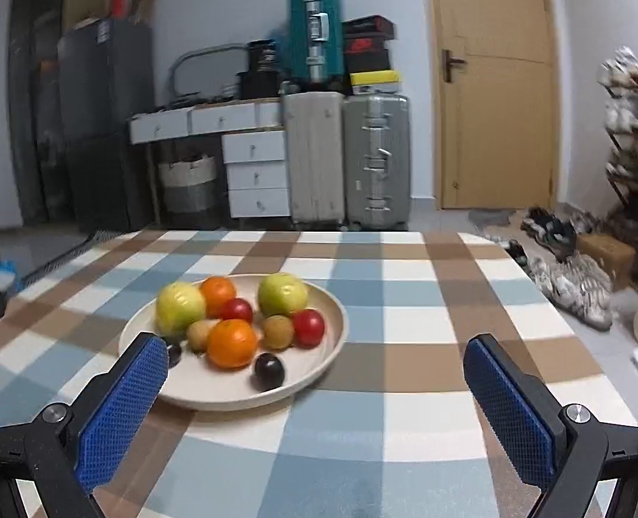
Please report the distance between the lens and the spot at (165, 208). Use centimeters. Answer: Looks like 220.1 cm.
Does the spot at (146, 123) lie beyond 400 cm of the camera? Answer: No.
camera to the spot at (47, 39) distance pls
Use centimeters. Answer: The camera is 173.7 cm from the spot at (47, 39).
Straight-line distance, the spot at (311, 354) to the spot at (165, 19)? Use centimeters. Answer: 271.4 cm or so.
